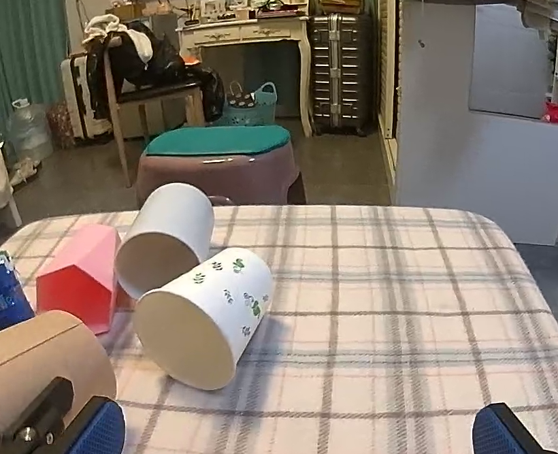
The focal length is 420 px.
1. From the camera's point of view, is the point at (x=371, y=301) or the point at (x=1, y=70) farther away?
point at (x=1, y=70)
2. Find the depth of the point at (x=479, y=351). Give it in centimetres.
25.8
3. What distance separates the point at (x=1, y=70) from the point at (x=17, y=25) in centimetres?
45.8
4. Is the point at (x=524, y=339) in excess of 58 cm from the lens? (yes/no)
no
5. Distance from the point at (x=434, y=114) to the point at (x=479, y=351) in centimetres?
104.9
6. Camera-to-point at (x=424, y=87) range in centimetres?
113.0
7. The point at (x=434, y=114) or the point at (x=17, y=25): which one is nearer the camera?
point at (x=434, y=114)
